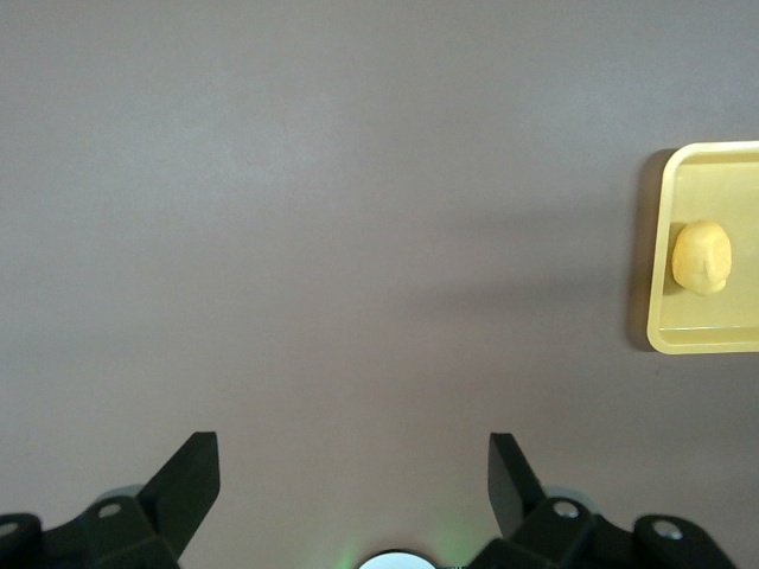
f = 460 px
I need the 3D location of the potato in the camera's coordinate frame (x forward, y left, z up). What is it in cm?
(54.0, -37.6, 4.0)
